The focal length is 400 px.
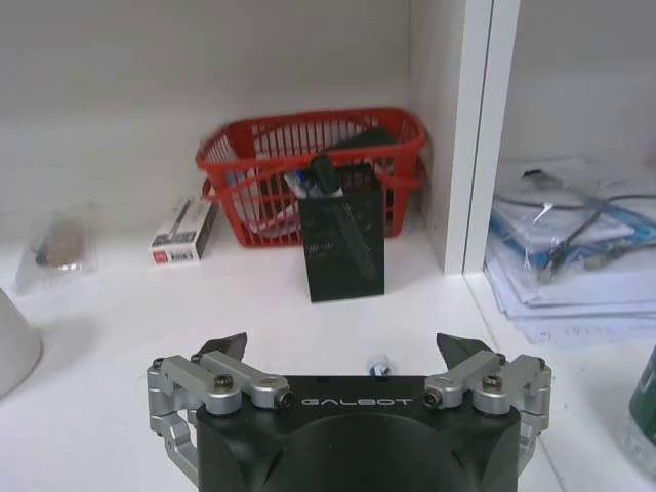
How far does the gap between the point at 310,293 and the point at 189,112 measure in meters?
0.337

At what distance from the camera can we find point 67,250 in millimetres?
493

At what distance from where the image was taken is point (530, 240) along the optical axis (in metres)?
0.366

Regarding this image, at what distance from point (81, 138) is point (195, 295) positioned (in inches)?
13.49

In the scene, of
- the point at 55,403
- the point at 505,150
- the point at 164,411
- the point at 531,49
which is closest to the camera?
the point at 164,411

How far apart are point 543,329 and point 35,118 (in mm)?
682

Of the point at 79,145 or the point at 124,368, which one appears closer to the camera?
the point at 124,368

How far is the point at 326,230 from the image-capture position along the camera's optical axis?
1.118ft

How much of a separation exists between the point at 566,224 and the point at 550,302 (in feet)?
0.268

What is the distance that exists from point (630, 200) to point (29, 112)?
0.776 m

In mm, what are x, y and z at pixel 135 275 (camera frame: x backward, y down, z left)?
(-456, 29, 214)

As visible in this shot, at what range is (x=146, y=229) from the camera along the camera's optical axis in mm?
551

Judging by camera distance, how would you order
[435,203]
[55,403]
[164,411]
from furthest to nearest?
[435,203], [55,403], [164,411]

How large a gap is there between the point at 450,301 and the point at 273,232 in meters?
0.208

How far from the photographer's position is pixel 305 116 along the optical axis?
540 mm

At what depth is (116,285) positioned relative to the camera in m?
0.444

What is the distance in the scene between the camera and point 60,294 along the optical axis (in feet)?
1.441

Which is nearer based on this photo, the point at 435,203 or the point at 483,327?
the point at 483,327

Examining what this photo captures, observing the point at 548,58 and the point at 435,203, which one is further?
the point at 548,58

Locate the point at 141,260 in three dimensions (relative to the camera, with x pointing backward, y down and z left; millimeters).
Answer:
(-481, 13, 218)

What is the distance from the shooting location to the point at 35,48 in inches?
20.20

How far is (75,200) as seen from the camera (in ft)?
2.065

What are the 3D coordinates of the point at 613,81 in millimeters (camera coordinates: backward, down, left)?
(-520, -221, -381)
